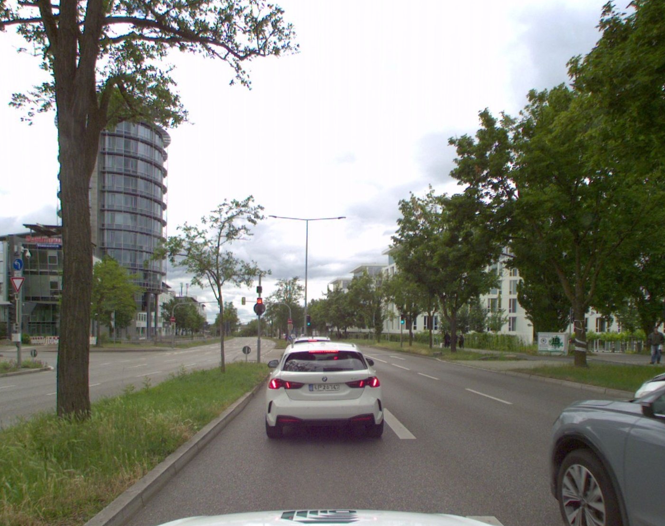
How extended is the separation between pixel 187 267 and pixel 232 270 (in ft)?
4.64

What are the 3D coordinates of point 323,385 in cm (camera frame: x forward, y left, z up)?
(652, 14, -176)

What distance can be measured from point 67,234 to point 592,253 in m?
17.5

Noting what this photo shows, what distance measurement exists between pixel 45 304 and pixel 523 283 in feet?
227

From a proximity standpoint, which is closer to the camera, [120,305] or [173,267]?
[173,267]

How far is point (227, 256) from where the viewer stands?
15699 mm

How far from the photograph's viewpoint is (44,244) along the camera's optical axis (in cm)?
6333

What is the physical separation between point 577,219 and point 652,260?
55.4ft

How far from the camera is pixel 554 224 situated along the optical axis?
17204 mm

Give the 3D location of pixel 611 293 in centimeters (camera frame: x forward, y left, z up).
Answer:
(3027, -1765, -206)

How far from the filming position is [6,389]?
14141 mm

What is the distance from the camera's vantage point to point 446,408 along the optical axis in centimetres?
945

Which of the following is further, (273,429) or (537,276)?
(537,276)

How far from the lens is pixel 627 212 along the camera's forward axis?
15.9 metres

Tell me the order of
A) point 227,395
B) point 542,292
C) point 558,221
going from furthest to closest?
point 542,292 → point 558,221 → point 227,395

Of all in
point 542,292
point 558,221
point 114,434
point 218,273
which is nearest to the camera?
point 114,434

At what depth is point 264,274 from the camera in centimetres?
1615

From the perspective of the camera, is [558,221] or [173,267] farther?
[558,221]

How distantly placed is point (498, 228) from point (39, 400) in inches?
693

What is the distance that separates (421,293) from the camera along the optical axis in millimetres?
39995

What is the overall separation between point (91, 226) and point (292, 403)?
150 inches

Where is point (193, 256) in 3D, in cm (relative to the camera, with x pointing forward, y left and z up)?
(1432, 434, 16)

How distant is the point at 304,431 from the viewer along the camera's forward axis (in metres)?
6.28
